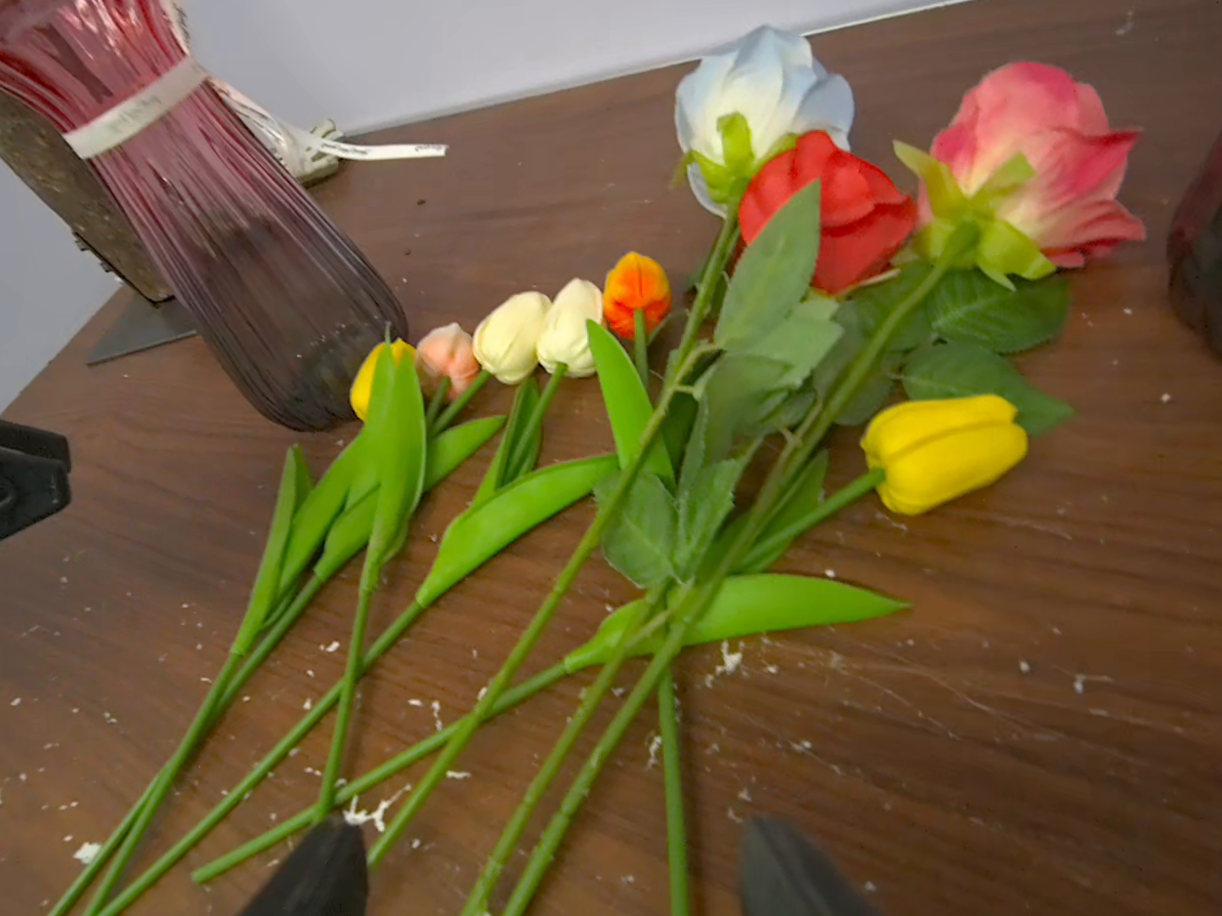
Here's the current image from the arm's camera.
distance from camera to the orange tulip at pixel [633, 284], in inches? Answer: The depth is 12.1 in.
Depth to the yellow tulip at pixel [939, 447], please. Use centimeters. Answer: Approximately 20.7 cm.
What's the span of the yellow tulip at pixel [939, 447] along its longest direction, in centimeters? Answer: Somewhere around 4.4 cm.
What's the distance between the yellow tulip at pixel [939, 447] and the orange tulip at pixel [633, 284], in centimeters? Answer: My estimate is 14.9 cm.
